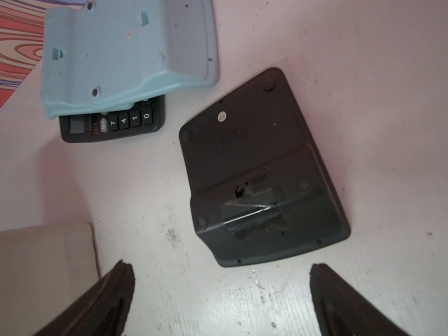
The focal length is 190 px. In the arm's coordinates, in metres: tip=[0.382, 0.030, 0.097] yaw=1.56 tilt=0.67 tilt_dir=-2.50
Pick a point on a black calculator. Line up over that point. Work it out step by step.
Black calculator: pixel (259, 174)
Where the gripper would land: (261, 238)
Error right in the image ~ 0.001 m
Error up in the image ~ 0.048 m
Image right, in the arm's axes = (cos(yaw), sin(yaw)) = (cos(1.56), sin(1.56)) = (0.011, 1.000)
Image up, in the arm's axes = (-sin(yaw), cos(yaw)) = (-1.000, 0.011)
Move = error right * image right + error up * image up = 0.001 * (0.011, 1.000) + 0.048 * (-1.000, 0.011) = (-0.048, 0.002) m
Target = tip + move = (0.382, 0.030) + (-0.048, 0.002) = (0.334, 0.032) m
Distance to move = sqrt((-0.048)**2 + 0.002**2) = 0.048 m
Lined up before the move (within 0.02 m)? 0.048 >= 0.02, so no
